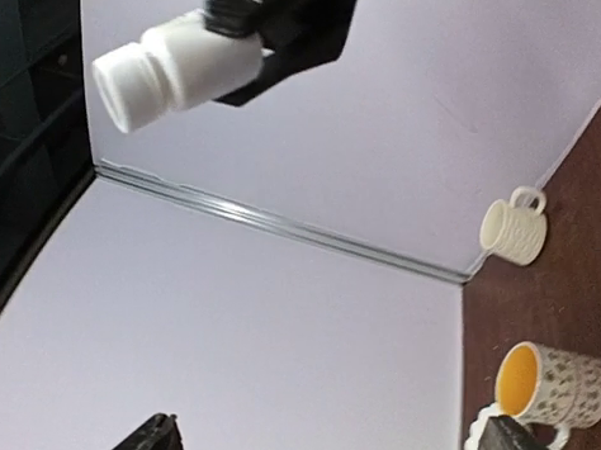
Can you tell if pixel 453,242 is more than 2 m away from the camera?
No.

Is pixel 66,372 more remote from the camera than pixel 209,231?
No.

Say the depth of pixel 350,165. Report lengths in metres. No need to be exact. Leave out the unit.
0.85

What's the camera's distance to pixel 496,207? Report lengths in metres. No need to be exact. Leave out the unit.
0.69

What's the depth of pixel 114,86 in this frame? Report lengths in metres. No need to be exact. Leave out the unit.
0.11

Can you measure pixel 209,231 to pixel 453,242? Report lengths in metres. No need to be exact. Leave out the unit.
0.56

